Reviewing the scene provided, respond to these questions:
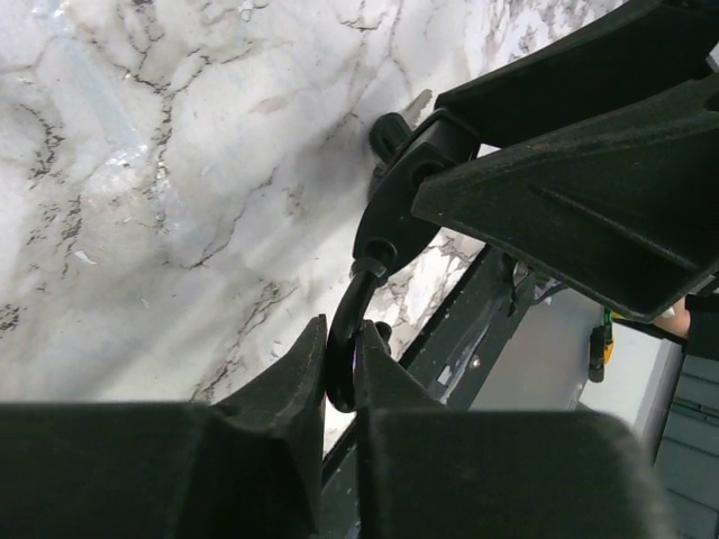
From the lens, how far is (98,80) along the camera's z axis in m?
0.127

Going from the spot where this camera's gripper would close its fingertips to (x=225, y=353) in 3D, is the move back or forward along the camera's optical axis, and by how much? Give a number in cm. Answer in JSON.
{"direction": "forward", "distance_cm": 3.4}

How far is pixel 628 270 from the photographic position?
0.415ft

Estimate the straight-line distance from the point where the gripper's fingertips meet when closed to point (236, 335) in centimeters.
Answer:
6.0

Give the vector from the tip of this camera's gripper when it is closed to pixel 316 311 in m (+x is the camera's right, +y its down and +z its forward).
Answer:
(-0.017, 0.000, 0.072)

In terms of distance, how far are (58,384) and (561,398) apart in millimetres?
741

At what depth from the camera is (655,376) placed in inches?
90.68

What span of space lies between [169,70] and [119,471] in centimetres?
14.4

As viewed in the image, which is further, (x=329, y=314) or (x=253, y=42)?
(x=329, y=314)

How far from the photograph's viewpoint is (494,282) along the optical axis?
15.58 inches

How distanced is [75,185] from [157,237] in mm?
30

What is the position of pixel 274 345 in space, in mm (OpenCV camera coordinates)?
(-41, 33, 205)

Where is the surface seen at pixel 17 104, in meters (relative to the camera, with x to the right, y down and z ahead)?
(-0.091, -0.045, 0.114)

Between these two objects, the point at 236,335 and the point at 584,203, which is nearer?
the point at 584,203

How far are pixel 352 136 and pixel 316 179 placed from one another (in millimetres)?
31

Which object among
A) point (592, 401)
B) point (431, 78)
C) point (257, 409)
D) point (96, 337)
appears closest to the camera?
point (257, 409)

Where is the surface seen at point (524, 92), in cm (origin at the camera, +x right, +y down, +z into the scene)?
(6.0, -6.8, 16.2)

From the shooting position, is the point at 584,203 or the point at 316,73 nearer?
the point at 584,203

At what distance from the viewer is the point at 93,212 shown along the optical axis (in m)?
0.134

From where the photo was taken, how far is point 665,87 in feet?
0.495

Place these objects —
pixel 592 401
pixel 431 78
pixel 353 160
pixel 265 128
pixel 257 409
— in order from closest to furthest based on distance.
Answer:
pixel 257 409, pixel 265 128, pixel 353 160, pixel 431 78, pixel 592 401

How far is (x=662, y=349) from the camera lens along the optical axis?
238.2 cm

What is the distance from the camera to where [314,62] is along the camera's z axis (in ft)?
0.610

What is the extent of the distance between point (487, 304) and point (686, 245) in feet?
0.923

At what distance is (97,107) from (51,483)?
0.425 feet

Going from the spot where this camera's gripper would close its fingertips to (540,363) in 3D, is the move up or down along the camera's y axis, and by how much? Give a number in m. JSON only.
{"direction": "down", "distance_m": 0.096}

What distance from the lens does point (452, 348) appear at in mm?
358
